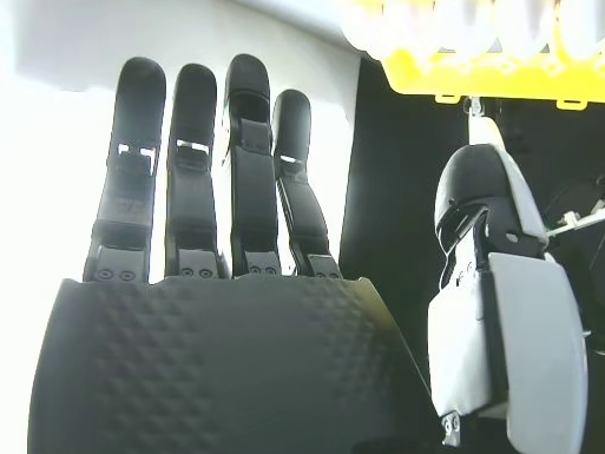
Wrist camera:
### Order the surface at (87, 37) and the surface at (376, 173) by distance to the camera: which is closest?
The surface at (87, 37)

### Need to know how much deeper the surface at (387, 242) is than the surface at (287, 57). Report lengths in centimeters.
About 14.7 centimeters

### From the camera, how far is the surface at (152, 25) (centimeters)?
About 41.6 centimeters

### dist the surface at (87, 37) to the surface at (152, 25) (centimeters)?
About 6.9 centimeters

### Of the surface at (6, 53) and the surface at (126, 27), which one is farther from the camera?
The surface at (126, 27)

### Give me the direct distance from the surface at (6, 53) to the surface at (287, 57). Report lengths in centimeters.
About 32.4 centimeters

